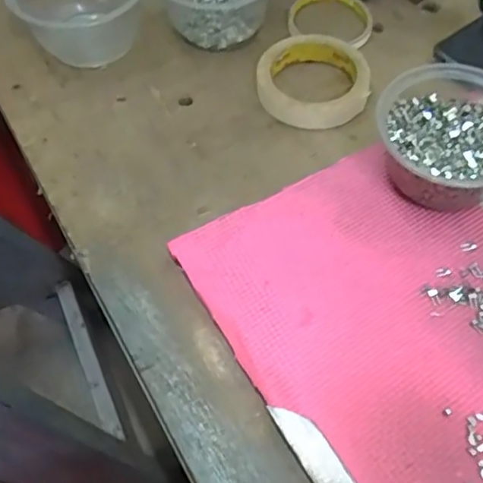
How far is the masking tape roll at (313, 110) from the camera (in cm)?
52.7
